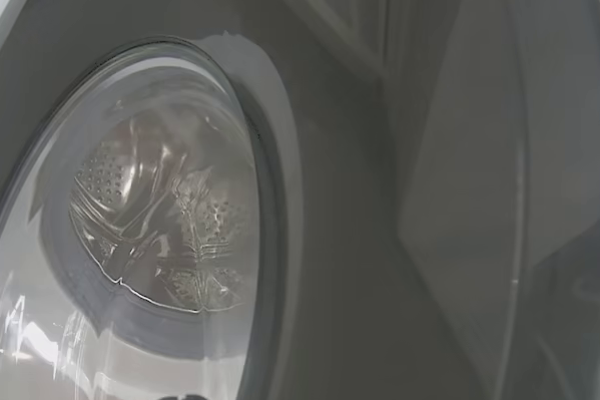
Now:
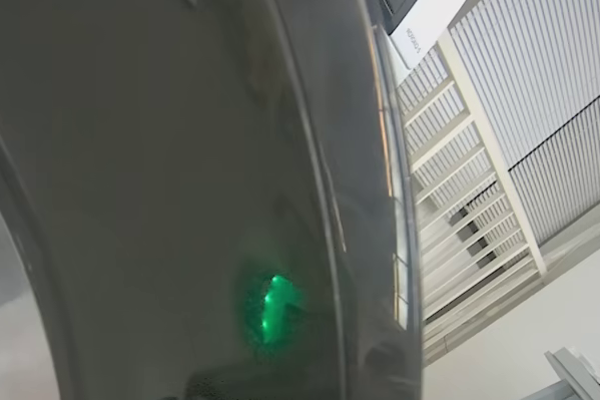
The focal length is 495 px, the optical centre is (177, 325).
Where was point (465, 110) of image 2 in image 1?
out of view
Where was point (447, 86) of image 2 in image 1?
out of view
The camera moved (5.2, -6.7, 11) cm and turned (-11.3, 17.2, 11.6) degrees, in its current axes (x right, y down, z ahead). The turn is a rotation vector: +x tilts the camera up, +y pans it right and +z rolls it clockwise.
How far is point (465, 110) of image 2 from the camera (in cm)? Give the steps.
Same point in image 1: out of view, so can't triangulate
Estimated depth ~ 133.3 cm
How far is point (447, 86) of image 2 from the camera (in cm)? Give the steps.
Same point in image 1: out of view, so can't triangulate
Estimated depth ~ 127.7 cm
